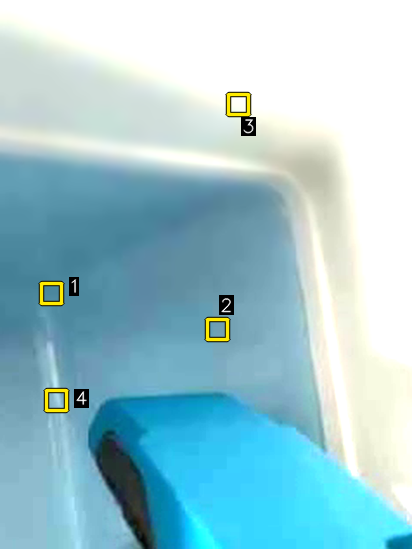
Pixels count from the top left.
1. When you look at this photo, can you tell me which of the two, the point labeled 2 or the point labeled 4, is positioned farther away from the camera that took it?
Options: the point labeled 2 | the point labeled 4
the point labeled 4
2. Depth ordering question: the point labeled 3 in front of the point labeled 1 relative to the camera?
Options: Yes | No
Yes
